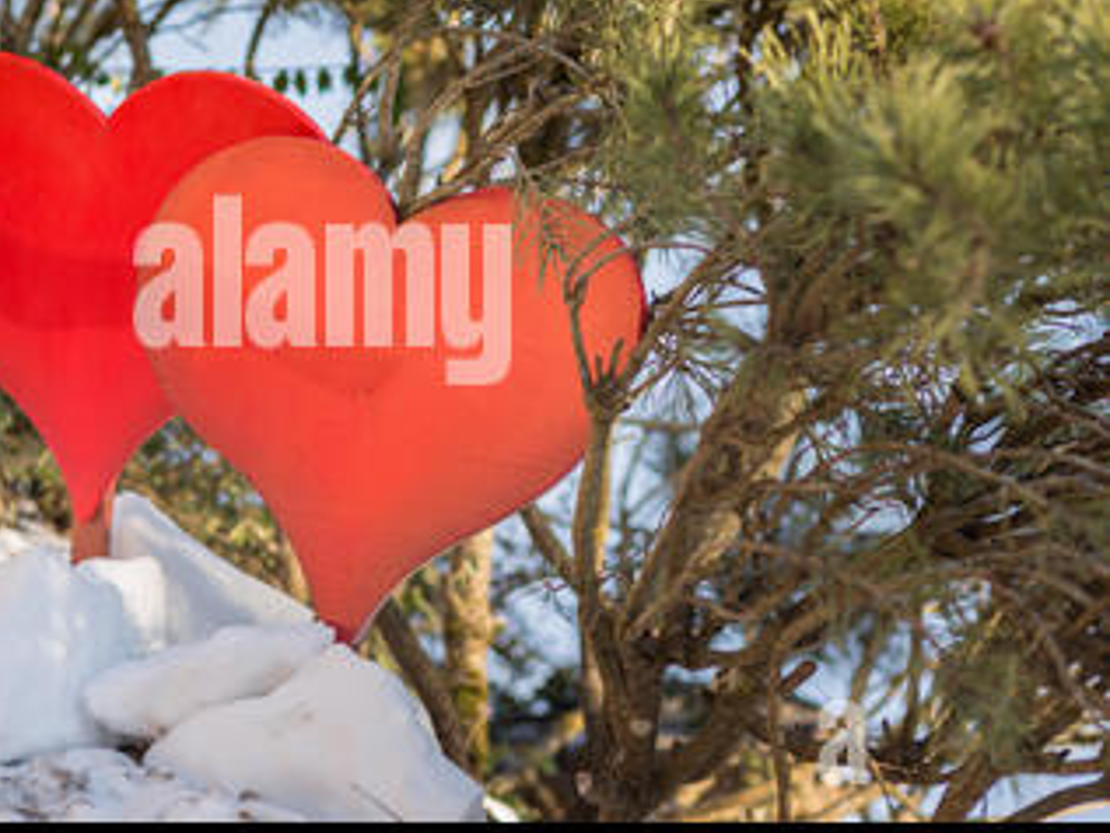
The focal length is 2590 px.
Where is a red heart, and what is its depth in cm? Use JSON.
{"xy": [393, 400], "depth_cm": 299.7}
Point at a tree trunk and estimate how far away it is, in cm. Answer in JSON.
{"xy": [470, 642], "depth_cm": 424.0}
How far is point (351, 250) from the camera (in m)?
2.998
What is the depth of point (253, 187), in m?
3.021
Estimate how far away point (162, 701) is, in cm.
295.9
